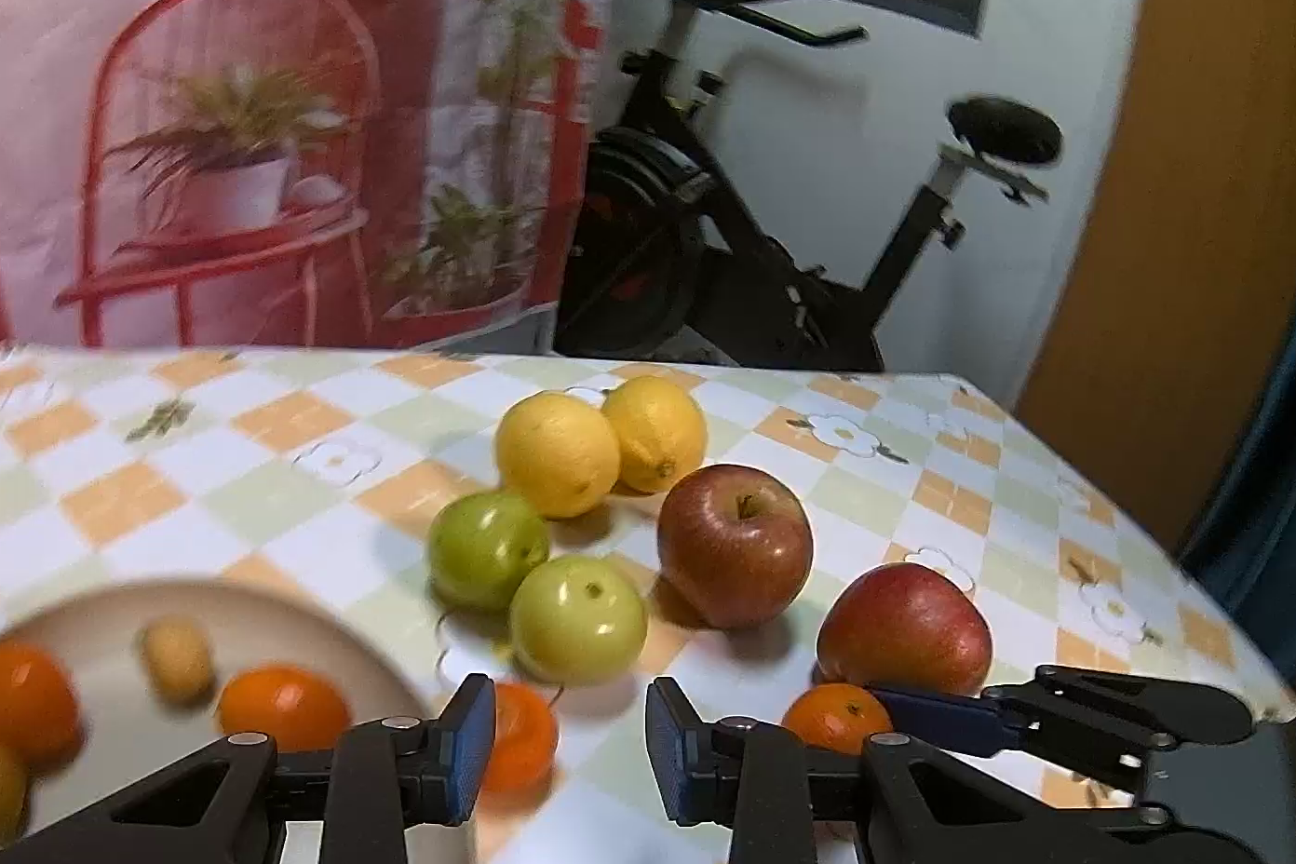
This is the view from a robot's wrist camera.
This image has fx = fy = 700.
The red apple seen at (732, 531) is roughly 65 mm across.
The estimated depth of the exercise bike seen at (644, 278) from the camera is 1367 mm.
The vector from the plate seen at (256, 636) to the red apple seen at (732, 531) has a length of 178 mm.
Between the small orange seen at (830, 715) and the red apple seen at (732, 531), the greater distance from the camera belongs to the red apple.
